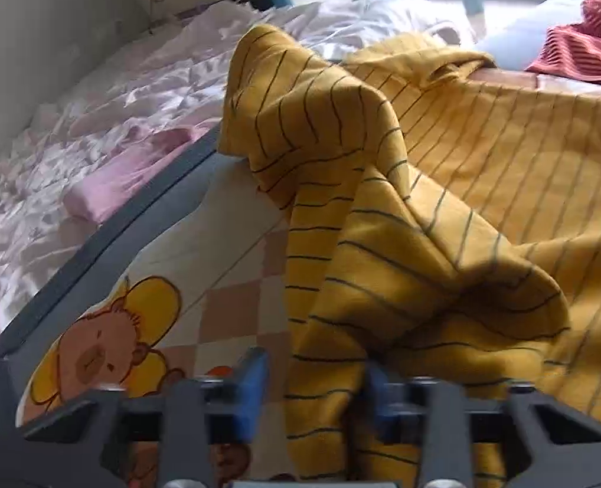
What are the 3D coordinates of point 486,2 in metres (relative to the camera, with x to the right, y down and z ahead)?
(0.555, -0.743, 1.117)

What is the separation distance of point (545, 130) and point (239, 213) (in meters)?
0.222

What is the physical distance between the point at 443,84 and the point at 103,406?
33.0 cm

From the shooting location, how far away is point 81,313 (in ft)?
1.115

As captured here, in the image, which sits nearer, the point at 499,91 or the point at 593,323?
the point at 593,323

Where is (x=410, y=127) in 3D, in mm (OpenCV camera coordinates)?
(80, -86, 312)

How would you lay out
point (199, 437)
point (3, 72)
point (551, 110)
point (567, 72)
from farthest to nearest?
point (3, 72), point (567, 72), point (551, 110), point (199, 437)

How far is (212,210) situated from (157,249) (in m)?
0.055

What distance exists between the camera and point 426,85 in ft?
1.084

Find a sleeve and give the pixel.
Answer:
[377, 217]

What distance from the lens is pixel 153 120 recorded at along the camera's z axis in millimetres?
791

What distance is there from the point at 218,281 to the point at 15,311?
1.220 feet

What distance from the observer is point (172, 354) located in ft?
0.843

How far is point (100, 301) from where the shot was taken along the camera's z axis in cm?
34.0

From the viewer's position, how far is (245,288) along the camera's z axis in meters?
0.267

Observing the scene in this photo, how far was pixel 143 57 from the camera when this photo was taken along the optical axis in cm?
133.8

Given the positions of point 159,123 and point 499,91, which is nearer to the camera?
point 499,91

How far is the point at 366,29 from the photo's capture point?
60.5 cm
